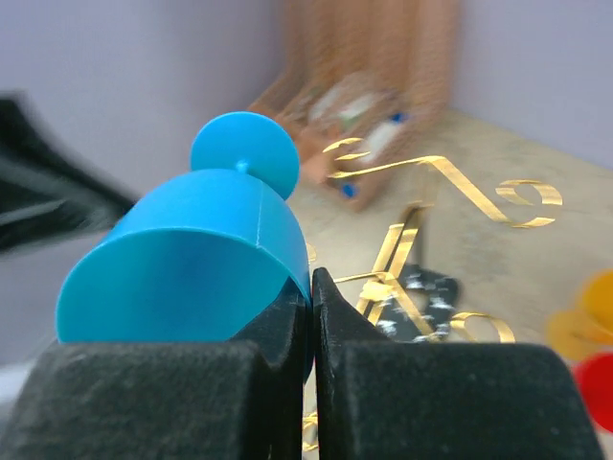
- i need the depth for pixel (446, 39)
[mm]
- The camera sees pixel (446, 39) at a depth of 658 mm.
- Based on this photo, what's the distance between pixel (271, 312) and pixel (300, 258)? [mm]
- The estimated distance from pixel (300, 258) to pixel (271, 312) is 31 mm.
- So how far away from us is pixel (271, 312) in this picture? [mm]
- Looking through the camera, pixel (271, 312) is about 98 mm away.
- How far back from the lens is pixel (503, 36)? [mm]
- The distance from the camera to pixel (503, 36) is 608 mm.
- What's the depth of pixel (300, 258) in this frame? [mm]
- The distance between the lens and pixel (300, 258) is 126 mm.
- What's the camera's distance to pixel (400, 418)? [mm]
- Pixel (400, 418) appears at a camera distance of 31 mm.
